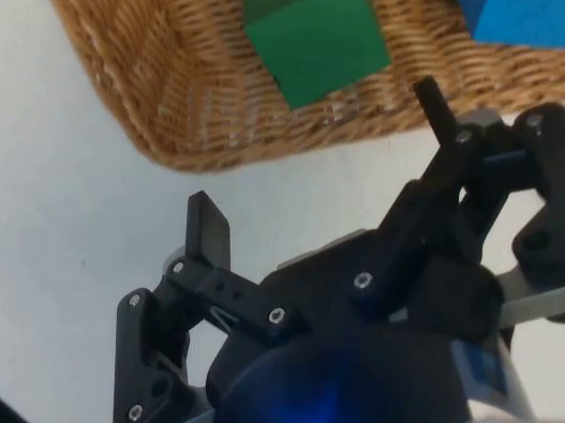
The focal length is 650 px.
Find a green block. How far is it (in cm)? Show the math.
Position in the image: (311, 24)
Edge pixels: (255, 48), (369, 2)
Size in pixels = sqrt((369 - 255)**2 + (48 - 2)**2) = 123 px
Actual size ~ 4.9 cm
Distance from the camera = focal length * actual size / size in pixels = 650 * 4.9 / 123 = 25.9 cm
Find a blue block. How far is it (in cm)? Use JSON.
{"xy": [511, 6], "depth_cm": 26.9}
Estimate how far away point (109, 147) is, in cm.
41.1
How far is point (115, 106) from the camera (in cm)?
31.5
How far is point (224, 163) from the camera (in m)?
0.340
